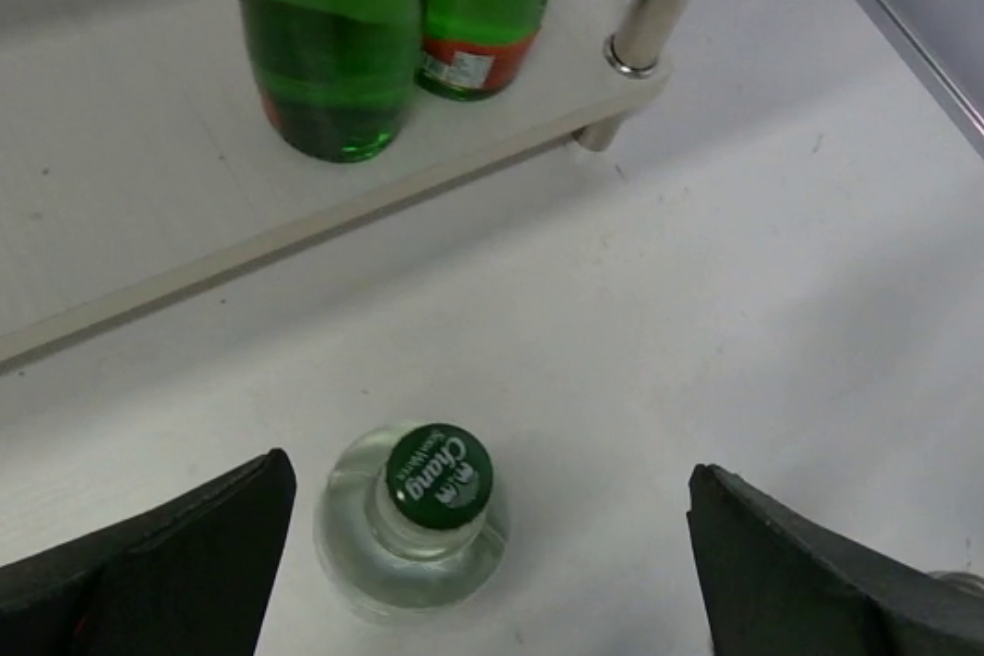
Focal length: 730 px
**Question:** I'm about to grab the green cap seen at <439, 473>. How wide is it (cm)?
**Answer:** 2.6 cm

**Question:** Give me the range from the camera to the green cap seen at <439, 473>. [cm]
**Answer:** 17.7 cm

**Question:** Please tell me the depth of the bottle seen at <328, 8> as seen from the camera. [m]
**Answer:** 0.237 m

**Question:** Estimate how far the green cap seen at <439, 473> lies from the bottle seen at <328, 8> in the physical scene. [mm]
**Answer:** 165 mm

